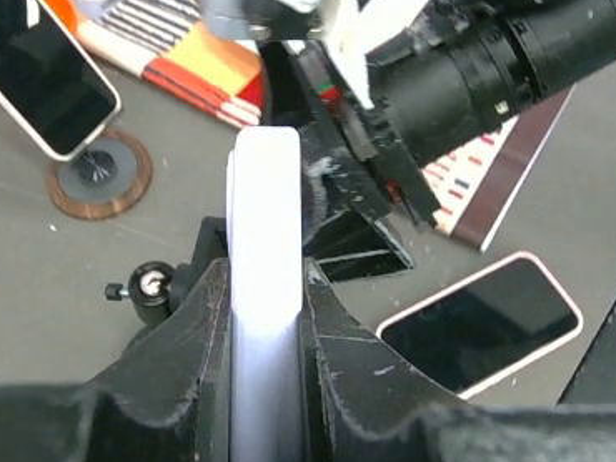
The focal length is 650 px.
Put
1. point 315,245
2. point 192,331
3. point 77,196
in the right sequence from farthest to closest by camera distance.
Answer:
point 77,196
point 315,245
point 192,331

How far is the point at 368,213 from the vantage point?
0.26 metres

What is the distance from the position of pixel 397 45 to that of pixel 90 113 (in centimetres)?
31.7

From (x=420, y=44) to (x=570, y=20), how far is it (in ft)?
0.18

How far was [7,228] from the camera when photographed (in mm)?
543

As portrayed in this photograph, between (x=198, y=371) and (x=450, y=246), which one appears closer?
(x=198, y=371)

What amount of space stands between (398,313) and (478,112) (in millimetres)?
271

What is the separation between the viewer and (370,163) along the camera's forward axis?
0.25m

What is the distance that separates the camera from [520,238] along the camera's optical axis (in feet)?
1.83

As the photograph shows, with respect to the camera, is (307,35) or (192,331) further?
(307,35)

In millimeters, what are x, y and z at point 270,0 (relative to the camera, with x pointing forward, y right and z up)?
(198, -12, 72)

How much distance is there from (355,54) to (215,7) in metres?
0.06

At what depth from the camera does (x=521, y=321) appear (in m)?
0.51

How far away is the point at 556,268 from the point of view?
0.54 m

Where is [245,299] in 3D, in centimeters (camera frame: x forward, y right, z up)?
(10.7, -1.0, -1.1)

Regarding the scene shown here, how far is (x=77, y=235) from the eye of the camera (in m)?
0.54

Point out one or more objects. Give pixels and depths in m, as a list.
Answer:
- phone [265,341]: 0.106 m

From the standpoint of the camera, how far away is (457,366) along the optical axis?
49.2cm
